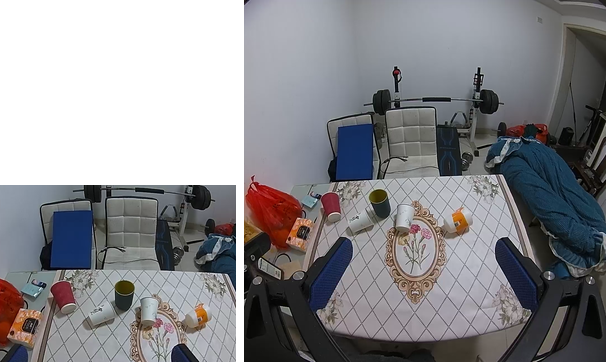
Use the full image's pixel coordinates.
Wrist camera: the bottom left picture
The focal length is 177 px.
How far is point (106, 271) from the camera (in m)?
0.805
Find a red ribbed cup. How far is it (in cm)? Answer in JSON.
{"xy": [63, 297], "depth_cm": 64.3}
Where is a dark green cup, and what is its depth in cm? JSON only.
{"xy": [124, 295], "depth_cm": 58.5}
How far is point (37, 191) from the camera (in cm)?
107.4
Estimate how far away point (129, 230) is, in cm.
129.1
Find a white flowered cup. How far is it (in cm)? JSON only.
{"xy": [148, 310], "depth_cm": 59.5}
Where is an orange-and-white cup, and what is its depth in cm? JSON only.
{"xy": [198, 315], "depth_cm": 55.3}
